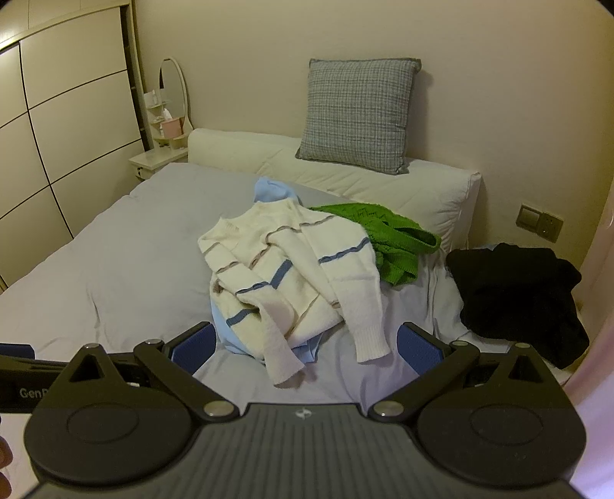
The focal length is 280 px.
Is it more than 100 in from the camera to point (160, 95)?
no

How far from the camera would you say point (484, 185) is, in inches?
About 32.2 in.

Estimate the camera's range to point (202, 312). [inches]
Roughly 27.6 in from the viewpoint.

What's the range from the camera to point (434, 215), in inches?
Close to 31.5 in.

